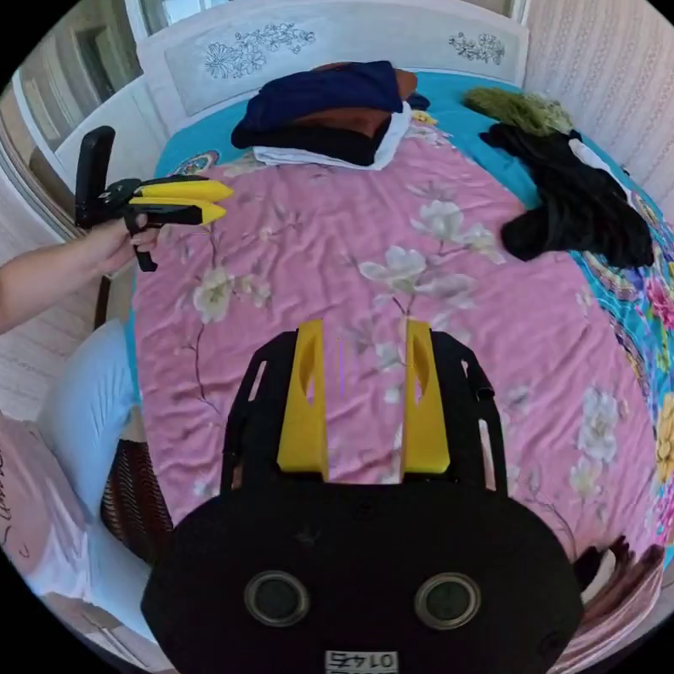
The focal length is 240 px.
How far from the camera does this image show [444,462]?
0.057m

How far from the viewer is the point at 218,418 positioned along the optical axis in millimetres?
280

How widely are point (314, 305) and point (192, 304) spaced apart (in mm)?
199

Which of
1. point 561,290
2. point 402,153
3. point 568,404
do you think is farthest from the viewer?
point 402,153

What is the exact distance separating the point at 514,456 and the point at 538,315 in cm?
20.1

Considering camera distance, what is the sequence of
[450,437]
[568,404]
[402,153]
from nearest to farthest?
1. [450,437]
2. [568,404]
3. [402,153]

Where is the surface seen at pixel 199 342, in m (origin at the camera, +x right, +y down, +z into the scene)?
(-0.200, 0.010, 0.317)

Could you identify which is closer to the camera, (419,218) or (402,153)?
(419,218)

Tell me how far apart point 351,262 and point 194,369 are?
27.1 centimetres

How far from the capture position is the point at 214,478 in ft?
0.844

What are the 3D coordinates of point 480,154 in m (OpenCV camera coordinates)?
(0.337, -0.444, 0.404)

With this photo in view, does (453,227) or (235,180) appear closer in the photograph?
(453,227)

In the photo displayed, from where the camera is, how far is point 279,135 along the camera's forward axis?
352 mm

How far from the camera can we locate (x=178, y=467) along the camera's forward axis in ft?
0.856

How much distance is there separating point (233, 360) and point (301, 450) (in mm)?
268

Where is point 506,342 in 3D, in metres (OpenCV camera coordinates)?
(0.222, 0.009, 0.265)

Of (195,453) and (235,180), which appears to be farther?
(235,180)

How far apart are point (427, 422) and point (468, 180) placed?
506 mm

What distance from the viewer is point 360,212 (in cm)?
35.8

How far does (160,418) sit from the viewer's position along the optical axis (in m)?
0.284

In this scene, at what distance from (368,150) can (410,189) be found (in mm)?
104

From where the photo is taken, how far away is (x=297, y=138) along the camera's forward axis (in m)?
0.350

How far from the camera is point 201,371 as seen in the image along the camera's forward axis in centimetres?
30.3
